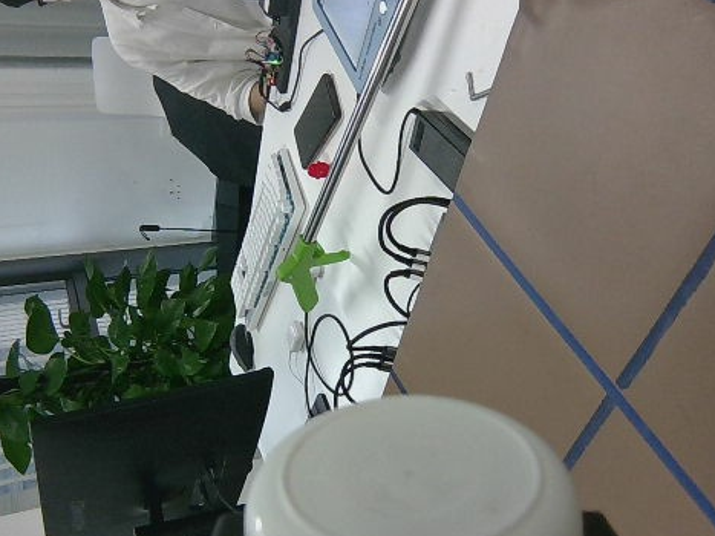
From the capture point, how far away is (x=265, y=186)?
1272mm

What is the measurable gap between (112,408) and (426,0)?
609mm

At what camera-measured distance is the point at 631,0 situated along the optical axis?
0.442 m

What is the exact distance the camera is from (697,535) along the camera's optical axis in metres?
0.440

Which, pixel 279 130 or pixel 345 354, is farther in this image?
pixel 279 130

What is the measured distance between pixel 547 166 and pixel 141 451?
0.695 m

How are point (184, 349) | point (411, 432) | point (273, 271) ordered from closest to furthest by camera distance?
1. point (411, 432)
2. point (273, 271)
3. point (184, 349)

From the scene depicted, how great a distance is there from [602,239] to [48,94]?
3230mm

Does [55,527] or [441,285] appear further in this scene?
[55,527]

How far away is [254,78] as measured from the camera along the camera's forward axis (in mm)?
1570

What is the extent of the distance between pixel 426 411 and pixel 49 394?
2.818 meters

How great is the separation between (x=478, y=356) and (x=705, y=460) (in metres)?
0.234

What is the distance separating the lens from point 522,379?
1.907 feet

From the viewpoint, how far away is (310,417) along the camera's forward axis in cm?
123.2

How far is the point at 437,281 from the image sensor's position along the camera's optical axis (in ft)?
2.242

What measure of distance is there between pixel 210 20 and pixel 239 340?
0.671 meters

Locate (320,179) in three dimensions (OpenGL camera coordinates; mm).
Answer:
(-55, 132, -1070)

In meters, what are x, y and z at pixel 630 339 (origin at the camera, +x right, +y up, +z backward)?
(0.183, -0.048, -0.473)

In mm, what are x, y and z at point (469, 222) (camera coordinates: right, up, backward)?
(98, 40, -624)

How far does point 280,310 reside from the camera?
1.315 m

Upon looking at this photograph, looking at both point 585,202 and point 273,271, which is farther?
point 273,271

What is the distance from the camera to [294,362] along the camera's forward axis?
4.191 feet

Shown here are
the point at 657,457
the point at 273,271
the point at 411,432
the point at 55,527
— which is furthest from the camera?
the point at 273,271
